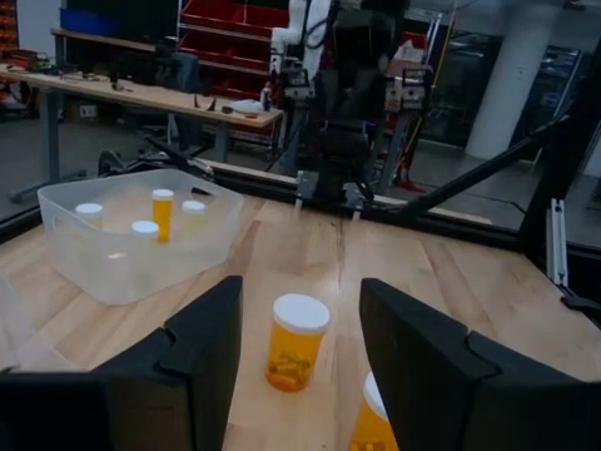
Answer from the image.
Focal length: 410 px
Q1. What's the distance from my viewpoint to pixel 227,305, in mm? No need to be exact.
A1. Pixel 227,305 sits about 85 mm away.

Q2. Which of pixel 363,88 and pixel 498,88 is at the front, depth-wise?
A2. Pixel 363,88 is closest.

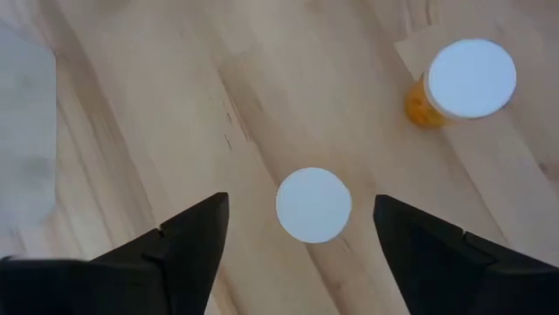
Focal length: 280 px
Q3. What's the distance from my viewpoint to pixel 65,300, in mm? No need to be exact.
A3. Pixel 65,300 sits about 35 mm away.

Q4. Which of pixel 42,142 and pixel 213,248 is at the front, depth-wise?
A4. Pixel 213,248 is closest.

